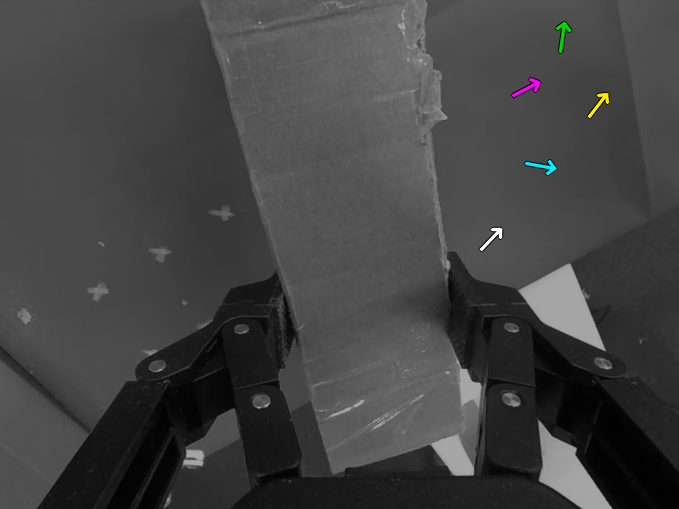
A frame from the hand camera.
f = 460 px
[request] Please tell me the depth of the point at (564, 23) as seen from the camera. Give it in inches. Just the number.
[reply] 14.2
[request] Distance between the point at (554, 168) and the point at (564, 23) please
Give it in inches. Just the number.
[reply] 4.7
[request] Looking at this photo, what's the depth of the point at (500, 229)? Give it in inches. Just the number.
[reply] 17.1
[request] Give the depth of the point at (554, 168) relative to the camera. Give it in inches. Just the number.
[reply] 16.5
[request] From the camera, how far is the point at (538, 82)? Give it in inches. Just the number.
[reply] 14.9
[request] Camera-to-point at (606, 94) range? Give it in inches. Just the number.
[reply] 15.7
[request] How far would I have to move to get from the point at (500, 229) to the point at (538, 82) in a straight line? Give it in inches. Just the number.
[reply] 5.2
